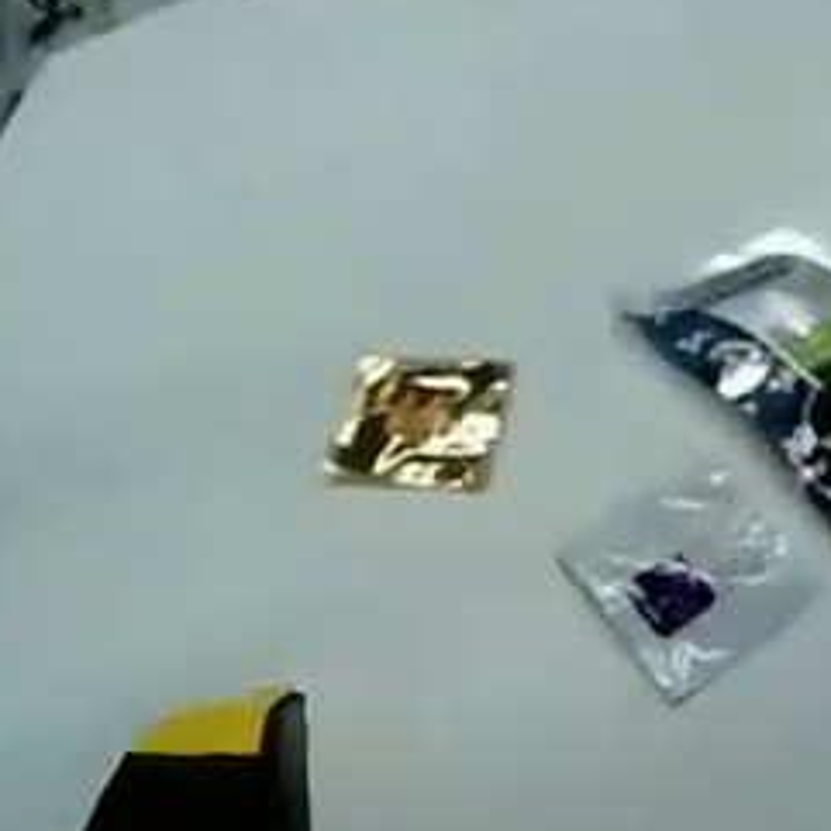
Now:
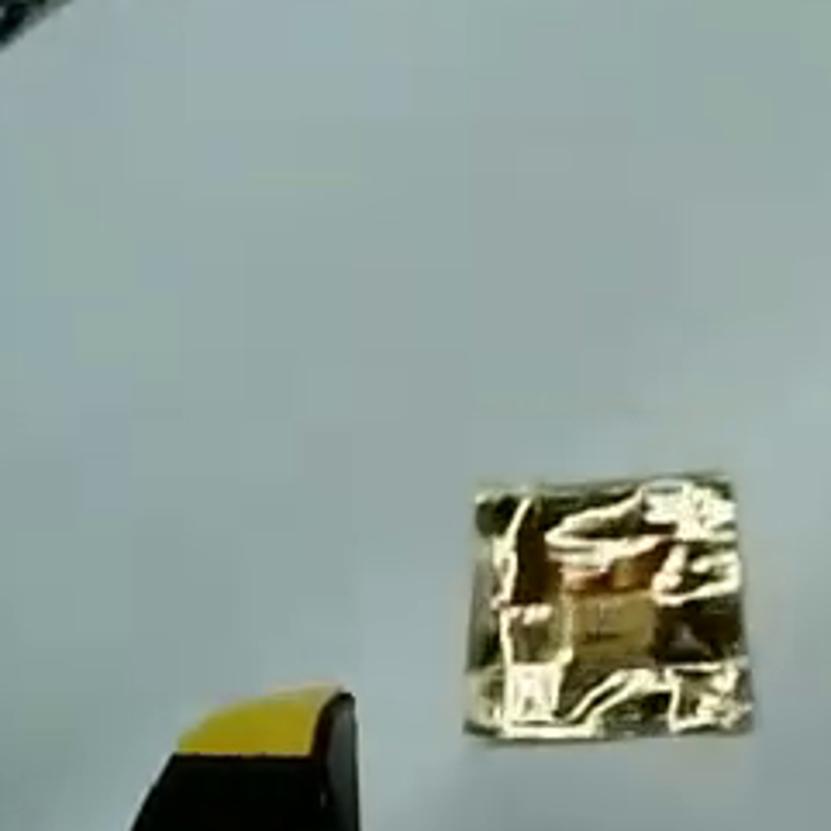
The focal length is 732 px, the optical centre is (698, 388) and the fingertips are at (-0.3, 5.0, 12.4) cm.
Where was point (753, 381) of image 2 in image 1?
[547, 318]
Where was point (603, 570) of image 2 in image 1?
[424, 398]
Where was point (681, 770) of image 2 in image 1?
[438, 508]
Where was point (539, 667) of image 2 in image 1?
[373, 444]
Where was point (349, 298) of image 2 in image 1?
[310, 252]
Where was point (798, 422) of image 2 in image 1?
[567, 342]
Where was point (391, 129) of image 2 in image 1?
[359, 162]
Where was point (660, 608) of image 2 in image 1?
[448, 423]
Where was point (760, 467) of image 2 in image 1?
[535, 361]
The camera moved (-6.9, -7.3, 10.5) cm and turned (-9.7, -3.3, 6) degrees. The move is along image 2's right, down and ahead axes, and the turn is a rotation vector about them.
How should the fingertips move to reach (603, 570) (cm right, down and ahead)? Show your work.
In image 1: (424, 398)
Lens distortion: small
Corrected for the turn = (424, 398) rotated by (9.7, 3.3, -6) degrees = (465, 301)
Shift in y = 301 − 570 = -269 px
Pixels from centre = 301 − 388 = -87 px
Depth = (focal length × move down − pixels from centre × move ahead) ÷ shift = (732 × (-7.3) − (-87) × 10.5) ÷ (-269) = (-5343.6 − (-913.5)) ÷ (-269) = -4430.1 ÷ (-269) = 16.5 cm
Right of the camera = (x − centre x) × depth ÷ focal length = (603 − 698) × 16.5 ÷ 732 = -2.1 cm
Down from the camera = (y − centre y) × depth ÷ focal length = (570 − 388) × 16.5 ÷ 732 = 4.1 cm
From the fingertips = (right, down, depth) − fingertips = (-2.1, 4.1, 16.5) − (-0.3, 5.0, 12.4) = (-1.8, -0.9, 4.1) cm
Between the fingers? no
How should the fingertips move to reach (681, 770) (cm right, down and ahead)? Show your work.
In image 1: (438, 508)
Lens distortion: too large to triangulate
Depth by eye ≈ 14.1 cm
Right of the camera ≈ -0.4 cm
Down from the camera ≈ 8.1 cm
From the fingertips = (right, down, depth) − fingertips = (-0.4, 8.1, 14.1) − (-0.3, 5.0, 12.4) = (-0.1, 3.1, 1.7) cm
Between the fingers? no
